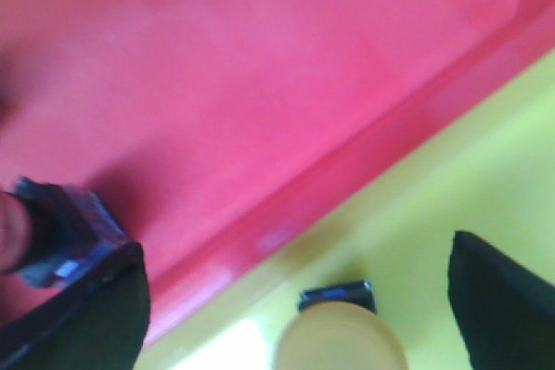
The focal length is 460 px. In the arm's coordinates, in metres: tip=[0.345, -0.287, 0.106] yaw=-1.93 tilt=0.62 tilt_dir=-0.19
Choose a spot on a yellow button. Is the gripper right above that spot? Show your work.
Yellow button: at (341, 342)
Going straight down, the gripper lands at: (329, 270)
Error right in the picture: about 0.007 m
Error up in the picture: about -0.019 m
Picture right, in the arm's axes = (cos(yaw), sin(yaw)) = (cos(-1.93), sin(-1.93)) = (-0.352, -0.936)
Picture up, in the arm's axes = (-sin(yaw), cos(yaw)) = (0.936, -0.352)
Move = error right * picture right + error up * picture up = 0.007 * (-0.352, -0.936) + (-0.019) * (0.936, -0.352) = (-0.020, 0.000) m
Goal = tip + move = (0.345, -0.287) + (-0.020, 0.000) = (0.325, -0.287) m
Distance to move = sqrt((-0.020)^2 + 0.000^2) = 0.02000 m
Lined up (within 0.02 m)? 0.02000 >= 0.02, so no
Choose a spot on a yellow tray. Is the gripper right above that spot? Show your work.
Yellow tray: at (520, 169)
Going straight down, the gripper lands at: (329, 270)
Error right in the picture: about 0.084 m
Error up in the picture: about 0.041 m
Picture right, in the arm's axes = (cos(yaw), sin(yaw)) = (cos(-1.93), sin(-1.93)) = (-0.352, -0.936)
Picture up, in the arm's axes = (-sin(yaw), cos(yaw)) = (0.936, -0.352)
Move = error right * picture right + error up * picture up = 0.084 * (-0.352, -0.936) + 0.041 * (0.936, -0.352) = (0.009, -0.093) m
Goal = tip + move = (0.345, -0.287) + (0.009, -0.093) = (0.354, -0.380) m
Distance to move = sqrt(0.009^2 + (-0.093)^2) = 0.093 m
Lined up (within 0.02 m)? 0.093 >= 0.02, so no
